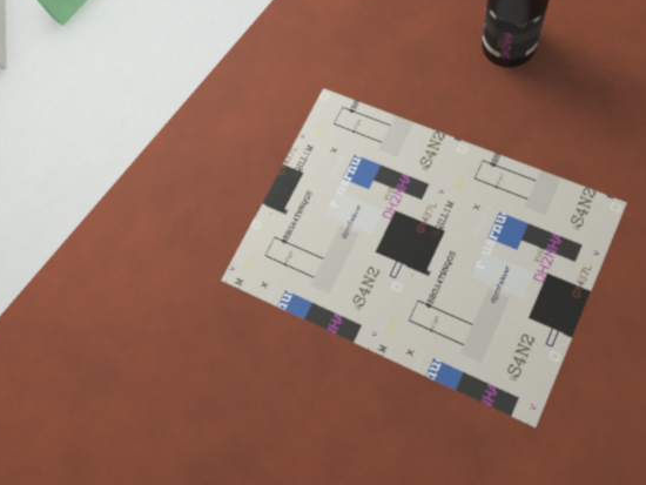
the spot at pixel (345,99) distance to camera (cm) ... 65.8
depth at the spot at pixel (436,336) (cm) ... 57.8
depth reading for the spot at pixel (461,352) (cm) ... 57.1
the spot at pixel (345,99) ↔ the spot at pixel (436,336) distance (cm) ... 24.3
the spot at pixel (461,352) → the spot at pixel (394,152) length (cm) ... 19.4
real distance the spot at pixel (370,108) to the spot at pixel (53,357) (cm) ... 37.1
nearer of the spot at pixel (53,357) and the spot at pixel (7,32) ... spot at pixel (53,357)
